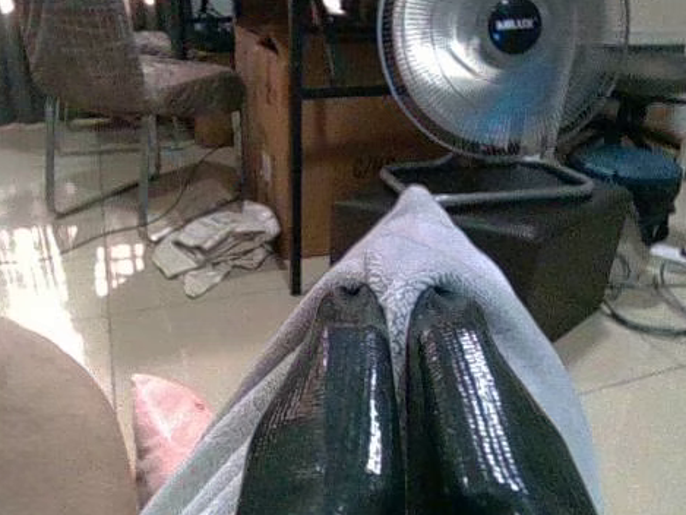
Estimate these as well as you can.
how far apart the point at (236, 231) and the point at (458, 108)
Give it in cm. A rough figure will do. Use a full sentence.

In the real scene, the point at (236, 231) and the point at (458, 108) are separated by 58 centimetres, point to point.

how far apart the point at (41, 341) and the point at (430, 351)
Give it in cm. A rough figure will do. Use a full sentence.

In the real scene, the point at (41, 341) and the point at (430, 351) are separated by 63 centimetres, point to point.

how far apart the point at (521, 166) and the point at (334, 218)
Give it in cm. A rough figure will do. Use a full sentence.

In the real scene, the point at (521, 166) and the point at (334, 218) are separated by 42 centimetres, point to point.

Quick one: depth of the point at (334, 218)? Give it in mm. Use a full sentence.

The z-distance from the camera to the point at (334, 218) is 1085 millimetres.

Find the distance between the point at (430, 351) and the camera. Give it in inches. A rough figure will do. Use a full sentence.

The camera sees the point at (430, 351) at a depth of 3 inches.

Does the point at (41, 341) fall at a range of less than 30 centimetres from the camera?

No.

